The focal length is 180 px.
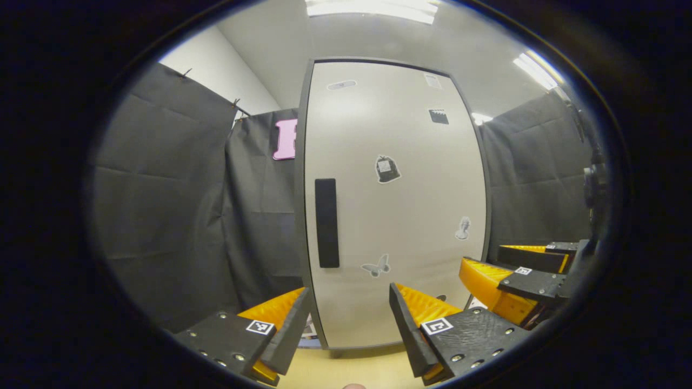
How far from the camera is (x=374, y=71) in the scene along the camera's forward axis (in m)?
0.288

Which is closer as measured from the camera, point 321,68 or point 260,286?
point 321,68

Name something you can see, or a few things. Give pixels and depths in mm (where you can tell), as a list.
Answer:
- cabinet door [395,205]: 276 mm
- black cloth [162,205]

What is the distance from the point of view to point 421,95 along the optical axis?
0.921 ft

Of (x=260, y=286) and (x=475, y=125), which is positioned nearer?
(x=475, y=125)

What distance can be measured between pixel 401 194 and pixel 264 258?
0.879 meters

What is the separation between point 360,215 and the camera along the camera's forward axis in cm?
27.6

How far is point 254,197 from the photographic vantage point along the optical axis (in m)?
0.916

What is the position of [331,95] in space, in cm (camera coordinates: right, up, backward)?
(-2.6, 22.7, -28.8)

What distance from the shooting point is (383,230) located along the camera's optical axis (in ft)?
0.902

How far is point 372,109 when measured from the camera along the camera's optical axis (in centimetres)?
28.3

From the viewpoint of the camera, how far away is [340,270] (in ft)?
0.900

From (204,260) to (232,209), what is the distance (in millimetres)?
390

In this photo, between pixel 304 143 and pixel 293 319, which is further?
pixel 304 143

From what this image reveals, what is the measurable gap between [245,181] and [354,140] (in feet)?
2.927

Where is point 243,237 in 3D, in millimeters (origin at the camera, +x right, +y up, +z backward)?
(-584, -267, -846)

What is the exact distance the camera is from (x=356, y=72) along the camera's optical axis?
0.289m

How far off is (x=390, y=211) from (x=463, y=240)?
17.1 cm
